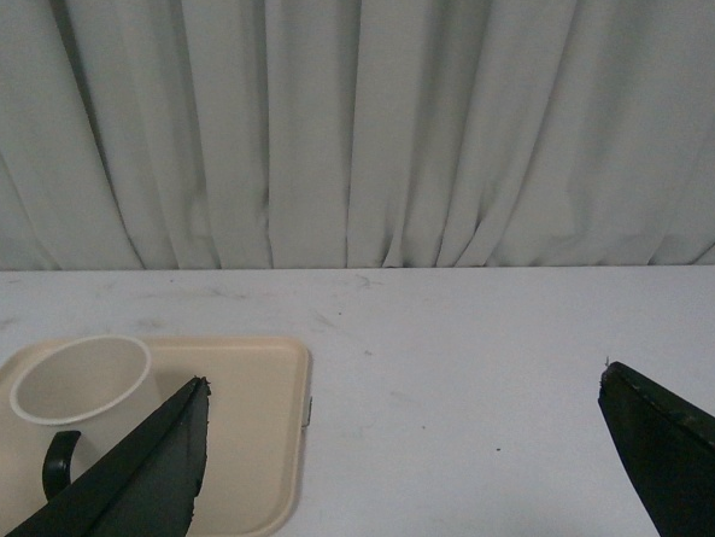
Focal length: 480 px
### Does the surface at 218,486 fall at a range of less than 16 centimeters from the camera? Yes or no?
no

